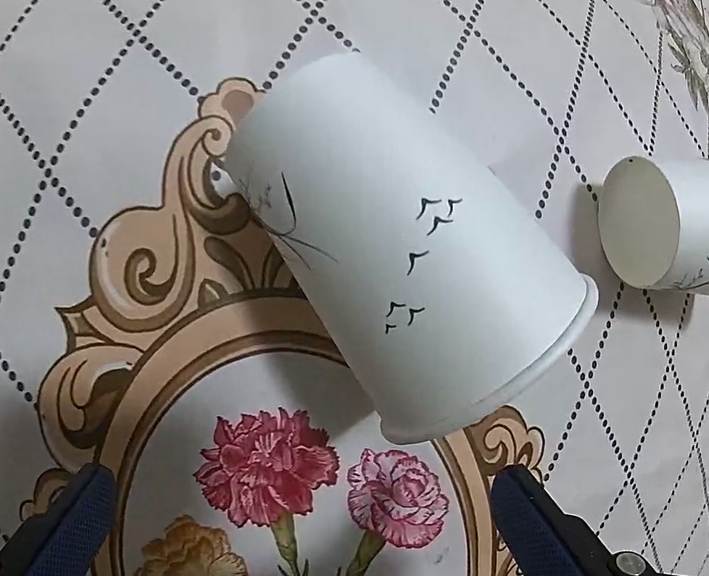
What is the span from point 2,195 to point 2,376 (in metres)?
0.067

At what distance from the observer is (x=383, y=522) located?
0.154 m

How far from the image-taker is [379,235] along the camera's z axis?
9.5cm

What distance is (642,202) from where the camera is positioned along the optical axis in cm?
14.8

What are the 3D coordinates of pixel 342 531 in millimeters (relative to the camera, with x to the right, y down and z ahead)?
(-3, 90, 149)

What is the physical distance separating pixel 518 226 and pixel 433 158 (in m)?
0.025

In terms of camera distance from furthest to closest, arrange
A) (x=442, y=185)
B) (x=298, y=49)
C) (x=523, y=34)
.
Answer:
(x=523, y=34) → (x=298, y=49) → (x=442, y=185)

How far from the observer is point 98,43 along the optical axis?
13.3 cm

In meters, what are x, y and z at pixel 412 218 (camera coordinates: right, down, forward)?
(0.012, -0.015, 0.094)

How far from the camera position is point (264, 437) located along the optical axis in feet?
0.474

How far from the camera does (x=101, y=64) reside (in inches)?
5.24

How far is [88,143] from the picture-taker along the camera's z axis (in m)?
0.132

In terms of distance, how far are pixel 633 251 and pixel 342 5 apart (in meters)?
0.152

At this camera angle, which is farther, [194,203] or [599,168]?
[599,168]

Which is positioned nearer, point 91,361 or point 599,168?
point 91,361

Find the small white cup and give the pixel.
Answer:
(700, 231)

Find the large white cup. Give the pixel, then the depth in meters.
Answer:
(416, 297), 0.094 meters

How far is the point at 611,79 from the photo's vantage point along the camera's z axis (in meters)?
0.189

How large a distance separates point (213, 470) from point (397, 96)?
13.1 cm
